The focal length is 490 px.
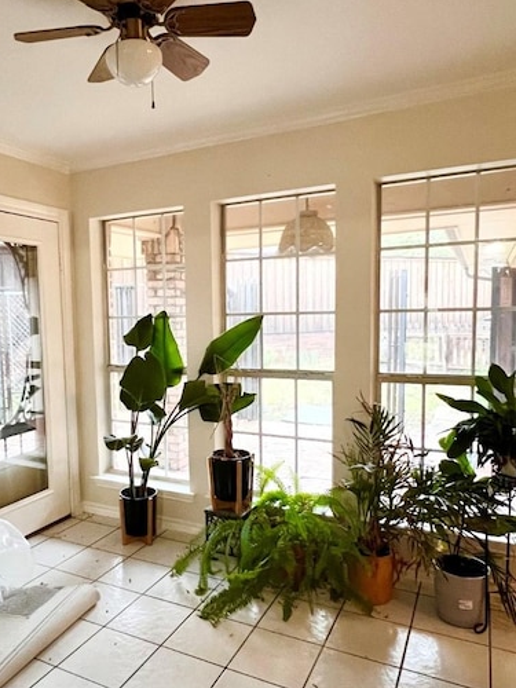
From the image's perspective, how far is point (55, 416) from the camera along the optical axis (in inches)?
132

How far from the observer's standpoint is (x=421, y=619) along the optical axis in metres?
2.43

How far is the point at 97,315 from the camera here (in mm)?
3531

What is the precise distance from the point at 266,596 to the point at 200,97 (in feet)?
8.53

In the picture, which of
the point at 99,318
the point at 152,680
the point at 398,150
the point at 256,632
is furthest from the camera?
the point at 99,318

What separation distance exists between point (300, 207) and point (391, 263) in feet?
2.13

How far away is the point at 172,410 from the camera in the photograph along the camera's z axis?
317cm

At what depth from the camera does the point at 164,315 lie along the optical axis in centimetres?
305

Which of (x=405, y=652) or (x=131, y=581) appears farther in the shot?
(x=131, y=581)

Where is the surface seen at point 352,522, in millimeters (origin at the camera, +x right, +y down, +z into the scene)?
(461, 904, 2527)

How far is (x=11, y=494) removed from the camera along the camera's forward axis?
3.06 metres

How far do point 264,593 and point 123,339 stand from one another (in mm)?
1866

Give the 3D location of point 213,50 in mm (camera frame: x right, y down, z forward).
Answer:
(-198, -1221, 2083)

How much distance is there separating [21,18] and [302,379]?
2.25m

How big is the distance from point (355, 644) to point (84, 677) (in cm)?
118

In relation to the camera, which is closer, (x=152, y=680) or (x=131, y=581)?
(x=152, y=680)

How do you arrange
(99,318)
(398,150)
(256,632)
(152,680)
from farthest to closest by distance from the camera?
(99,318), (398,150), (256,632), (152,680)

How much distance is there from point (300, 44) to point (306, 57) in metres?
0.12

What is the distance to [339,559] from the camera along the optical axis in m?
2.49

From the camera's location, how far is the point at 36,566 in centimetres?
268

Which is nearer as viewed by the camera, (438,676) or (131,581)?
(438,676)

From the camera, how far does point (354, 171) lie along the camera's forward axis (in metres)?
2.82

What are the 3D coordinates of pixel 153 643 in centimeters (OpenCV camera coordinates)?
(-48, 135, 212)
